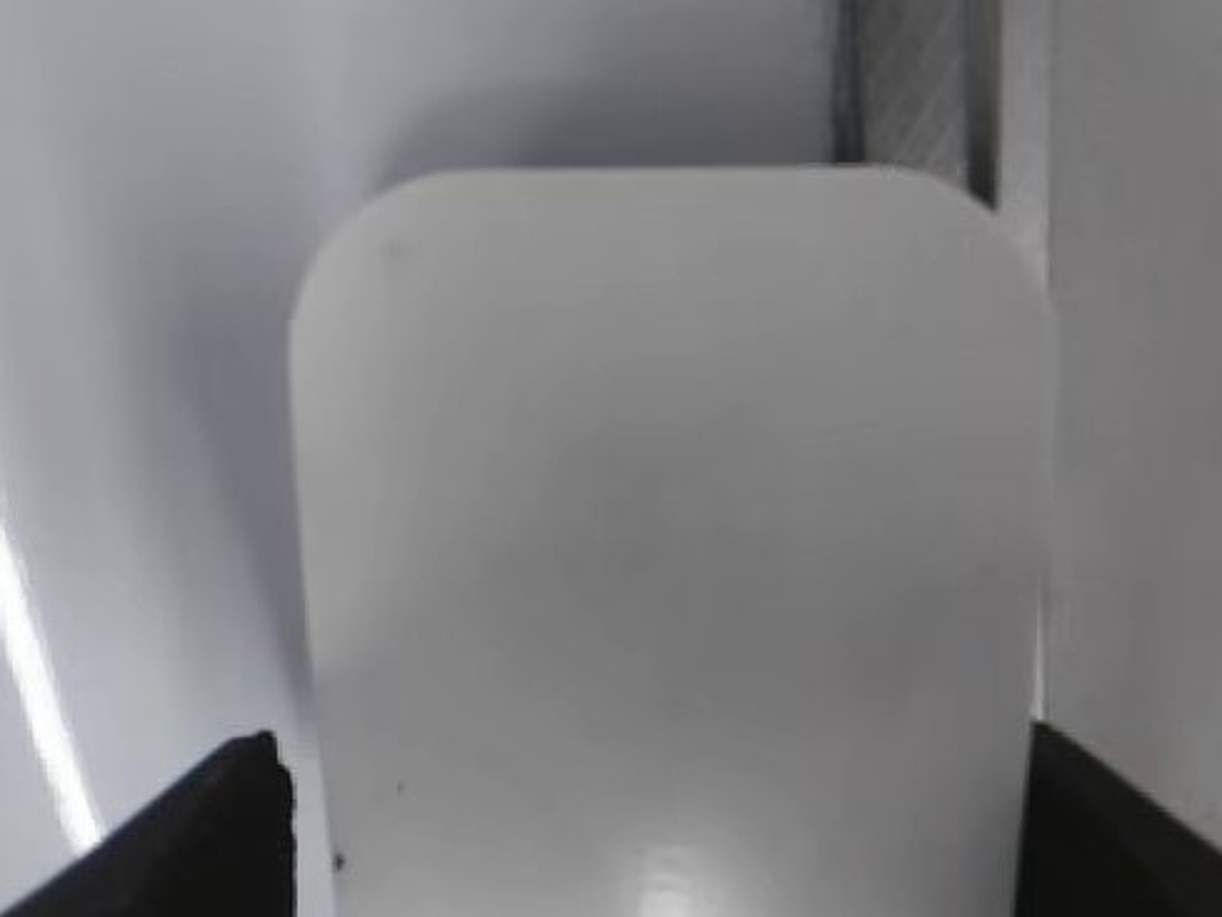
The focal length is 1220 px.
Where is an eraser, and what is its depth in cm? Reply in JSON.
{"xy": [663, 500], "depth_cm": 10.3}
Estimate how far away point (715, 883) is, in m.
0.111
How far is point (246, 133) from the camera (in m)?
0.125
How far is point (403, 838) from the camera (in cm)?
11.2
